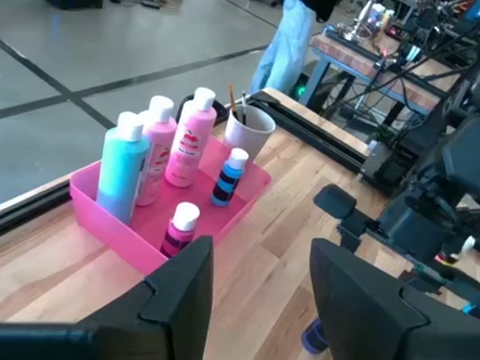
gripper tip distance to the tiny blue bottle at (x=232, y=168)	0.421 m
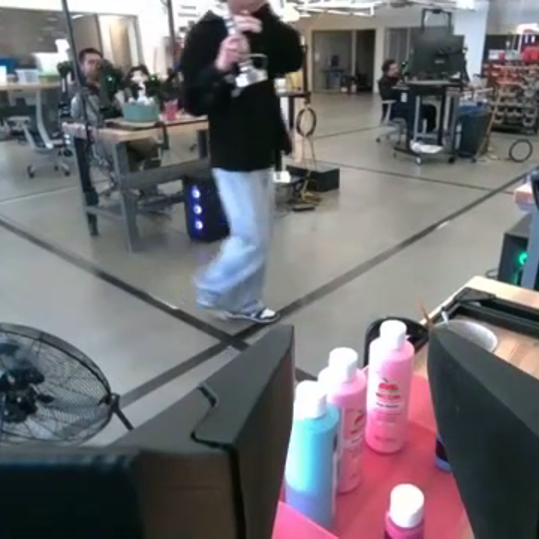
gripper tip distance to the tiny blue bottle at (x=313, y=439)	0.339 m
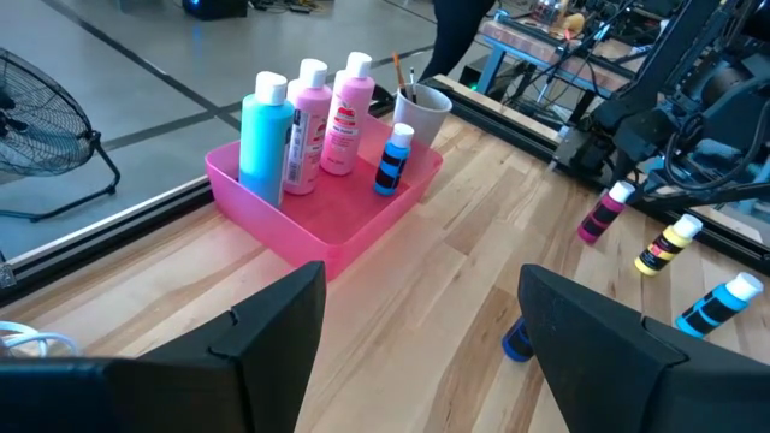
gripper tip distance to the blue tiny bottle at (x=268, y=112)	0.306 m
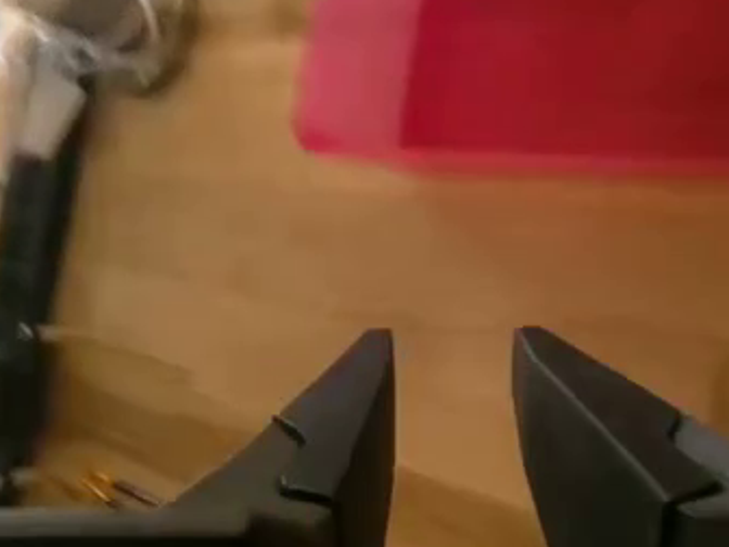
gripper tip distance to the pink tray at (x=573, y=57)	0.239 m
